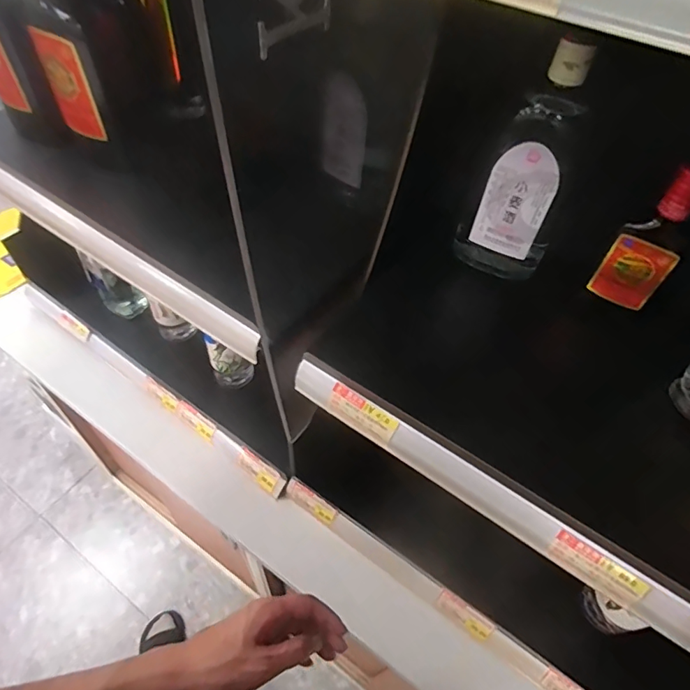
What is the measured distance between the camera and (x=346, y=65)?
1.469ft

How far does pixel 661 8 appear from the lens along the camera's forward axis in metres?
0.133

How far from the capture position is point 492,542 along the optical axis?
70.5 centimetres

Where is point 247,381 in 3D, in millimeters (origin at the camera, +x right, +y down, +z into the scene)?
(-153, 58, 745)

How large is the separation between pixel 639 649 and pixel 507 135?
0.604m

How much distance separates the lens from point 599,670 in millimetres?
578

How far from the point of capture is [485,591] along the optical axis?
0.685 metres

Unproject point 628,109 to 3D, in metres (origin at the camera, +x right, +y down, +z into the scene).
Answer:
(0.249, -0.207, 0.416)

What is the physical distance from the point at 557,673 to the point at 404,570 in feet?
0.643

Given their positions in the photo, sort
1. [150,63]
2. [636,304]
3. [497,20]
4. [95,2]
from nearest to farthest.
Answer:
[497,20], [636,304], [95,2], [150,63]

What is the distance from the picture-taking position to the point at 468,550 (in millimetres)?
713

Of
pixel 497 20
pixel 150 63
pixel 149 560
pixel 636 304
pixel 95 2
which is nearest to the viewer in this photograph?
pixel 497 20

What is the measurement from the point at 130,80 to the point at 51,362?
49.3cm

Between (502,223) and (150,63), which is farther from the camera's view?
(150,63)

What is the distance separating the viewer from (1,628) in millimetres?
1130

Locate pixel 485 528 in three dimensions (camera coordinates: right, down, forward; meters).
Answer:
(0.212, 0.277, 0.717)

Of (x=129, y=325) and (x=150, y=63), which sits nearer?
(x=150, y=63)

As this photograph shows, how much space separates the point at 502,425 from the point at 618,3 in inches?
31.19

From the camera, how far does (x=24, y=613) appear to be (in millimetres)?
1156

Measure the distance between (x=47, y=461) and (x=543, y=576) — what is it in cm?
138.3

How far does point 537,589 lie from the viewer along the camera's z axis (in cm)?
65.7

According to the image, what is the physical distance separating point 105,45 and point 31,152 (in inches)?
7.68

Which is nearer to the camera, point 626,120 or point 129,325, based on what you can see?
point 626,120
